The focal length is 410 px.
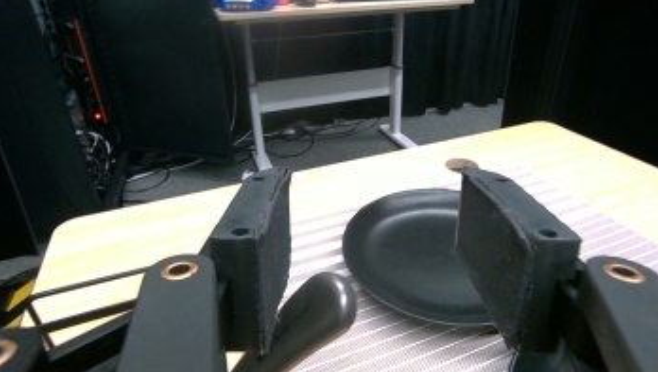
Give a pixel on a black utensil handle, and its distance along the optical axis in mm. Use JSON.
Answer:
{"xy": [307, 312], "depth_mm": 109}

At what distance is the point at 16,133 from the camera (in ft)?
3.992

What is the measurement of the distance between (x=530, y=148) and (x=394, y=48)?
58.04 inches

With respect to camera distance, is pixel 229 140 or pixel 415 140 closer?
pixel 229 140

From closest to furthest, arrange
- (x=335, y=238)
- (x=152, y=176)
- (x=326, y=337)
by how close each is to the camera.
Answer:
(x=326, y=337)
(x=335, y=238)
(x=152, y=176)

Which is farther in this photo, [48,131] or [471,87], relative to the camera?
[471,87]

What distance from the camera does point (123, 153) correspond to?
1.858 meters

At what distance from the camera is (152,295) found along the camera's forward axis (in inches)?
2.47

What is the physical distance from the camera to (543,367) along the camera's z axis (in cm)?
29.5

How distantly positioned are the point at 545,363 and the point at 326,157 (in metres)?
1.773

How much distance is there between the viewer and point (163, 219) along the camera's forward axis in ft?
1.700

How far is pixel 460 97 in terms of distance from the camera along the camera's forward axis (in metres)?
2.533

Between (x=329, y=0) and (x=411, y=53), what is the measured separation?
0.890 meters

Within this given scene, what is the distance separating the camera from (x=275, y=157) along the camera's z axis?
2059 mm

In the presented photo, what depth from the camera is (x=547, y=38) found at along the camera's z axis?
141.8 centimetres

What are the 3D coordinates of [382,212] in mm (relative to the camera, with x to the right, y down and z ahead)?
(63, 31, 480)

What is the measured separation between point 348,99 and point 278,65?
1.265 ft

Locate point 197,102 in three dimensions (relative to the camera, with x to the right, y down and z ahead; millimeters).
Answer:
(-536, -341, 1677)
